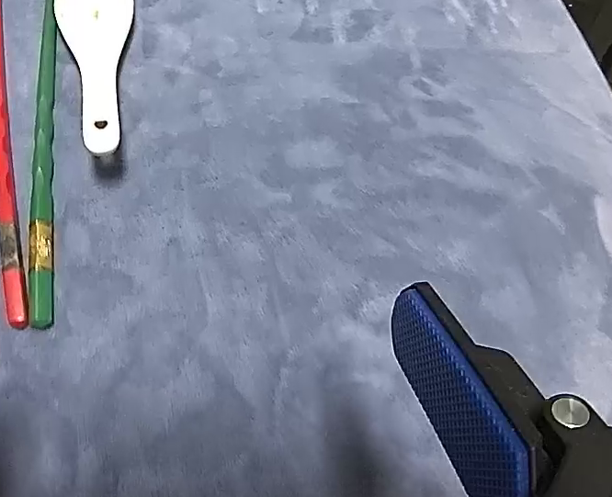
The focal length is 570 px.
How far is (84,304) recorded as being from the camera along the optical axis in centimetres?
18.8

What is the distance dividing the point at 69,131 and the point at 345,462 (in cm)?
16.6

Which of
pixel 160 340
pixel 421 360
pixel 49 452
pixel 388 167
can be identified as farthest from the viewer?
pixel 388 167

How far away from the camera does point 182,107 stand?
0.229 metres

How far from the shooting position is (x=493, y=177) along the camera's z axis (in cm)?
24.3

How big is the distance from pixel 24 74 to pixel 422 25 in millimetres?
200

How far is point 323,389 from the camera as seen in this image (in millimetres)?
192

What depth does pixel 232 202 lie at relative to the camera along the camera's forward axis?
0.704ft

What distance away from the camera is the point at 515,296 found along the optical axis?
8.68 inches

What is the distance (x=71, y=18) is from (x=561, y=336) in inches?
10.01

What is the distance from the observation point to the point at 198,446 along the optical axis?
0.177m

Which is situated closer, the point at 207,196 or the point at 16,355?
the point at 16,355

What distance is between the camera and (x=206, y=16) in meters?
0.253

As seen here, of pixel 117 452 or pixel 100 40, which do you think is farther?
pixel 100 40

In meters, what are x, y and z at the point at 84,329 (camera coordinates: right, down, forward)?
(-0.074, 0.030, 0.185)

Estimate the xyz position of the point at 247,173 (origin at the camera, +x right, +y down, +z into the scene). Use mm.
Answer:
(-23, -29, 222)

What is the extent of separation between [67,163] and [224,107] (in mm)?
70

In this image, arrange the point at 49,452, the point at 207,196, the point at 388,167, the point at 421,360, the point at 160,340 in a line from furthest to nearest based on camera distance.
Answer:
the point at 388,167 > the point at 207,196 > the point at 160,340 > the point at 49,452 > the point at 421,360

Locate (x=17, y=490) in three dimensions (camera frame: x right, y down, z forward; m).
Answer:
(-0.086, 0.083, 0.157)

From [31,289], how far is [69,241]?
0.96 inches

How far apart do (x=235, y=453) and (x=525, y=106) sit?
20.7cm

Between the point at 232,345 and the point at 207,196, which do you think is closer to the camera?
the point at 232,345

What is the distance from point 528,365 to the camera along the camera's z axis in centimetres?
20.9
